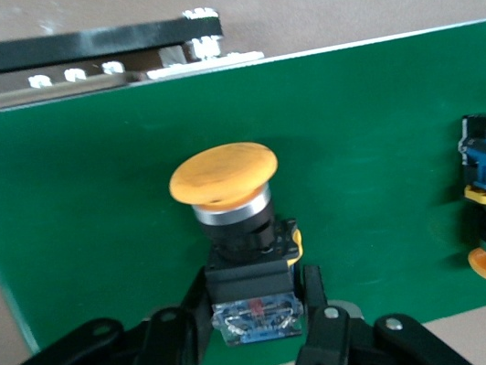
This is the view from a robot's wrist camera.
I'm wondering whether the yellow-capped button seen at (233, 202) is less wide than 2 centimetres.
no
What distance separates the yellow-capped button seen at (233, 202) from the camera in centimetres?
12.3
